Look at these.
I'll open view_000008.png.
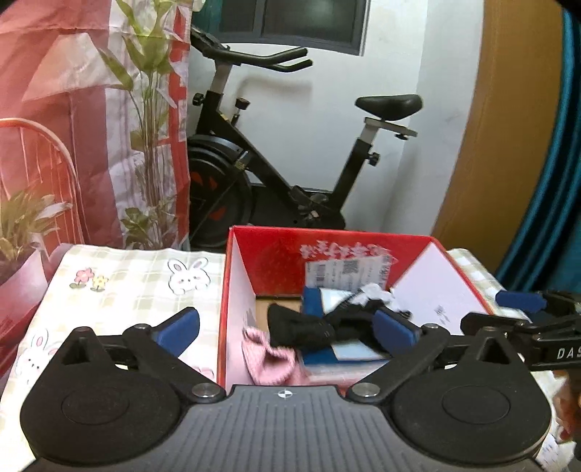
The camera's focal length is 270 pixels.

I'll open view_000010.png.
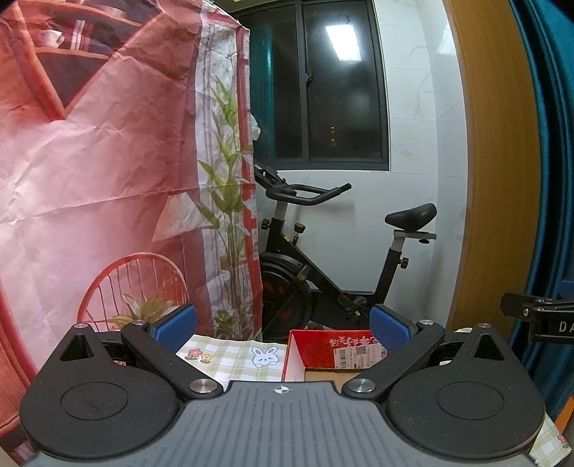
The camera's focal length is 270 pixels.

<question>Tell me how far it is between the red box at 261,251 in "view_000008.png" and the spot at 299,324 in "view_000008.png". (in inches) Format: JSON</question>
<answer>{"value_in": 4.8}</answer>
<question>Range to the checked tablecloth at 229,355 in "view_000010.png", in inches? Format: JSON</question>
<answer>{"value_in": 27.5}</answer>
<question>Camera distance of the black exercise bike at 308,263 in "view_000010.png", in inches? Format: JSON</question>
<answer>{"value_in": 52.5}</answer>
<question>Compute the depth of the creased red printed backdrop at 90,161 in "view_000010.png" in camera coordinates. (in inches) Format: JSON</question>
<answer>{"value_in": 17.8}</answer>
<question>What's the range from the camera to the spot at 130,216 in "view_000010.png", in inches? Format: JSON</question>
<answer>{"value_in": 23.0}</answer>
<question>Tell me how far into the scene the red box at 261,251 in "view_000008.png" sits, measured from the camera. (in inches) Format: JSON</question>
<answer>{"value_in": 14.2}</answer>
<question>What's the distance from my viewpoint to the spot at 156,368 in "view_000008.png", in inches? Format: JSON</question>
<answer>{"value_in": 2.6}</answer>
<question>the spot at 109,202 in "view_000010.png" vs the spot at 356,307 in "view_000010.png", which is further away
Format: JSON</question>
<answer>{"value": "spot at 356,307 in \"view_000010.png\""}</answer>
